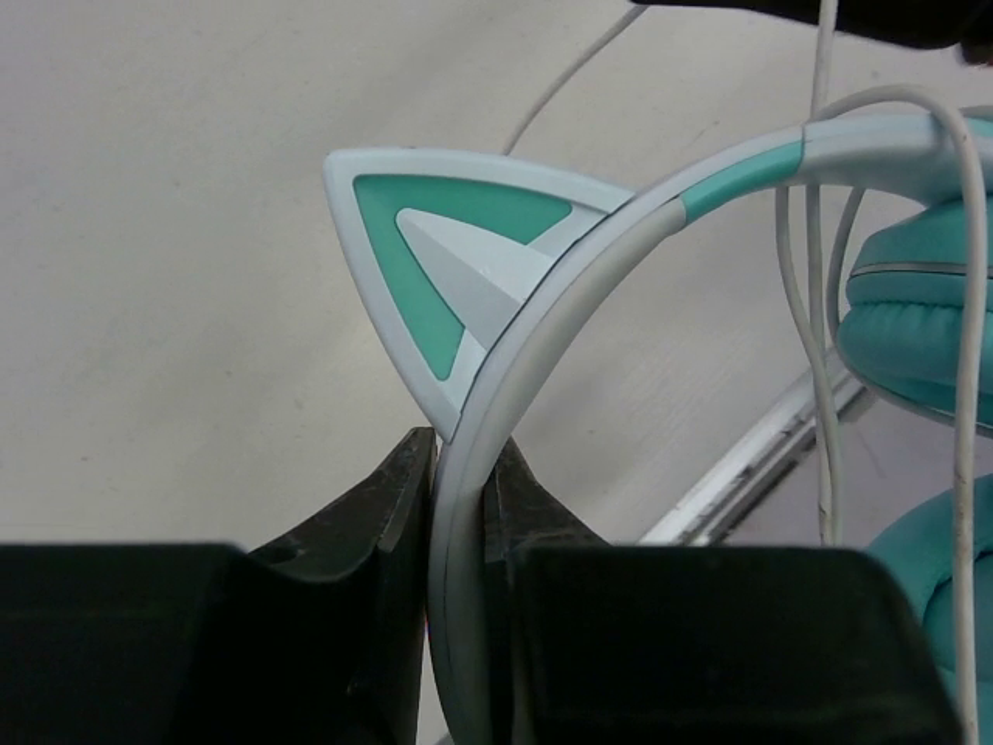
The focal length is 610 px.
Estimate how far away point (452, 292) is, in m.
0.108
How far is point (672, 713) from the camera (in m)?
0.029
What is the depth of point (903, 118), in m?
0.110
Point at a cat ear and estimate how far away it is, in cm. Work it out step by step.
Position in the image: (453, 236)
Opposite edges: (327, 158), (522, 304)
Span in pixels = sqrt((522 - 327)^2 + (304 - 158)^2) = 244 px
Actual span ≈ 4.2 cm
Distance from the camera = focal length * actual span / span in pixels = 610 * 4.2 / 244 = 10.5 cm
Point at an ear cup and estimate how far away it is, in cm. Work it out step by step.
Position in the image: (902, 326)
Opposite edges: (893, 391), (909, 220)
Span in pixels = sqrt((909 - 893)^2 + (391 - 220)^2) = 172 px
Actual span ≈ 3.5 cm
Distance from the camera = focal length * actual span / span in pixels = 610 * 3.5 / 172 = 12.4 cm
